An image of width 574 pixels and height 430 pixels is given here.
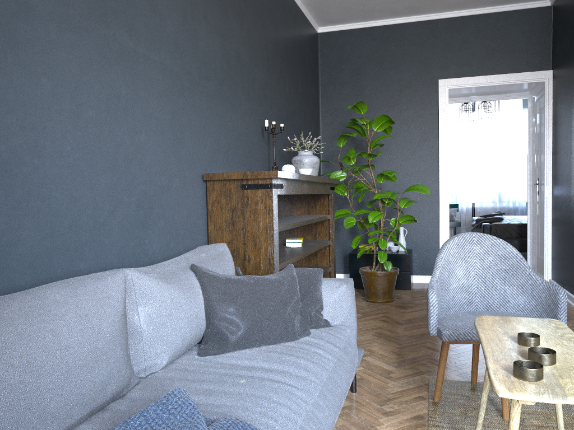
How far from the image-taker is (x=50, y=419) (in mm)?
1185

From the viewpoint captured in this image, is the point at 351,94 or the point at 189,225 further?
the point at 351,94

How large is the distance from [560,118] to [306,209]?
2670 millimetres

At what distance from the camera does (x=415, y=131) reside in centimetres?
564

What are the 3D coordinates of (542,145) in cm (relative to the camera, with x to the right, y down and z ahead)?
(300, -91, 583)

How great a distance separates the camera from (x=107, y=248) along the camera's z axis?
6.71 feet

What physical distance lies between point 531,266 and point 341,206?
253 cm

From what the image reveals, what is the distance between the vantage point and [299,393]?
161 cm

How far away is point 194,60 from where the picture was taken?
111 inches

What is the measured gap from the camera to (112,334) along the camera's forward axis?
1452 millimetres

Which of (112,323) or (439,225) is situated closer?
(112,323)

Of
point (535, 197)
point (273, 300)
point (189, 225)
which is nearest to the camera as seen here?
point (273, 300)

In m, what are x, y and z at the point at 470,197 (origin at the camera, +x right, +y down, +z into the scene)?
(3.62, -0.50, 9.80)

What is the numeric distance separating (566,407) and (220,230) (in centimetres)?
198

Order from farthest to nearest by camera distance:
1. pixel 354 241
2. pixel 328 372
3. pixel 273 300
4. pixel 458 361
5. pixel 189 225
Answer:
pixel 354 241
pixel 458 361
pixel 189 225
pixel 273 300
pixel 328 372

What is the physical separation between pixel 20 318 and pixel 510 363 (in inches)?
51.2

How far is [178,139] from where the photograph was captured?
263 centimetres

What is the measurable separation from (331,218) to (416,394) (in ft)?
7.13

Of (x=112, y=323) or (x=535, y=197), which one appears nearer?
(x=112, y=323)

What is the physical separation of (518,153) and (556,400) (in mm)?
9275

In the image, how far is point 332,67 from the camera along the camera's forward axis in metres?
5.86

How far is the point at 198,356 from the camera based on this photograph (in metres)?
1.91

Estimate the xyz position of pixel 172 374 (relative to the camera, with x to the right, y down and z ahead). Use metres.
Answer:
(-0.40, 0.52, 1.72)
